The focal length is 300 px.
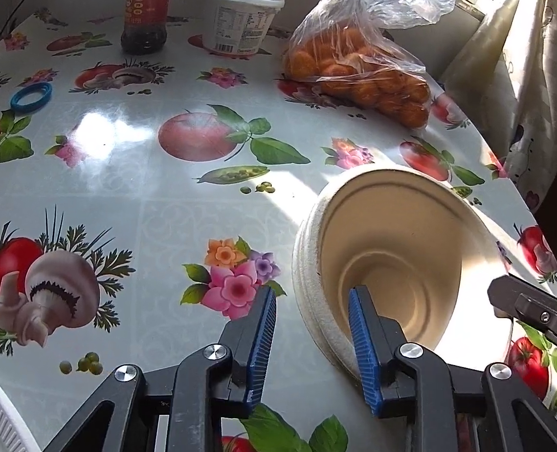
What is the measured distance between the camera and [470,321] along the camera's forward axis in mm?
145

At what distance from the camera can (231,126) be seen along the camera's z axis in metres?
0.259

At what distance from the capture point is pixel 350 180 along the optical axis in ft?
0.492

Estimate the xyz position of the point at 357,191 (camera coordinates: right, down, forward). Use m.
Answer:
(0.043, -0.019, 0.157)

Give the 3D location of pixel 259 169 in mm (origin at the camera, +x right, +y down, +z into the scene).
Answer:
(-15, -44, 234)

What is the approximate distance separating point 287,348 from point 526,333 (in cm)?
22.2

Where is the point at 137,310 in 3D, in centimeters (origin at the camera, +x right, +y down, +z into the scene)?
(-7.7, 4.5, 14.6)

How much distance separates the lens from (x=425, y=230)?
17.4cm

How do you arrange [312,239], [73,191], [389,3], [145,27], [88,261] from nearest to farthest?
[312,239] → [88,261] → [73,191] → [389,3] → [145,27]

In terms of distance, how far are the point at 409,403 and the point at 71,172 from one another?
9.56 inches

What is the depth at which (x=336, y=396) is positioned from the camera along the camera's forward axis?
0.141 meters

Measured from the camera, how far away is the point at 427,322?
16.5 cm

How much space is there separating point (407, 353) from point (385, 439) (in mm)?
103

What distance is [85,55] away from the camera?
0.977 feet

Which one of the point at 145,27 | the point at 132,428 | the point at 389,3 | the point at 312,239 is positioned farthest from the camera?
the point at 145,27

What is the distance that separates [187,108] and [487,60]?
637 mm

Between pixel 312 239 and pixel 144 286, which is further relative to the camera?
pixel 144 286

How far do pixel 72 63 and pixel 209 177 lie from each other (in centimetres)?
28.9

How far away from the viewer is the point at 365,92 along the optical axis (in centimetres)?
33.4

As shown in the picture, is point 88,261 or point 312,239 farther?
point 88,261

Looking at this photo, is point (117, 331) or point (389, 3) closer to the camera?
point (117, 331)

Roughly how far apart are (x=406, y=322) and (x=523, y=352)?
0.452 ft

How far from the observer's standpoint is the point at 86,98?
241mm
